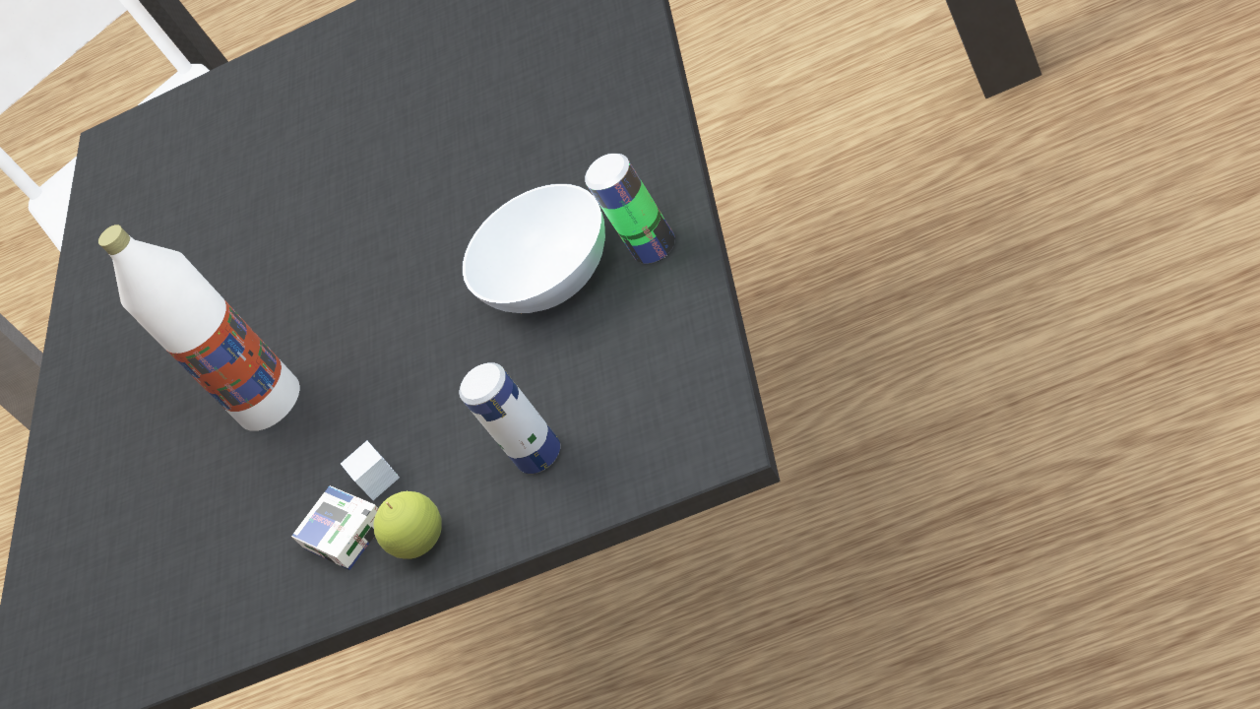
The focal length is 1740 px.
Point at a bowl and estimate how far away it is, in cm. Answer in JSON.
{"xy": [535, 249], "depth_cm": 206.6}
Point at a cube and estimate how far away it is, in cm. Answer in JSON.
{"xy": [369, 470], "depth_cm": 190.9}
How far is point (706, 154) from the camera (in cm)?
333.4
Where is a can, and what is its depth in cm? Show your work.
Pixel: (510, 418)
Edge pixels: (490, 434), (529, 402)
Span in the image = √((529 - 490)² + (434 - 402)²) = 50 px
Physical span ≈ 5.1 cm
Distance = focal length × physical span / span in the image = 1740 × 5.1 / 50 = 177.5 cm
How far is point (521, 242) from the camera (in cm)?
206.8
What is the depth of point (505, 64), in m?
2.351
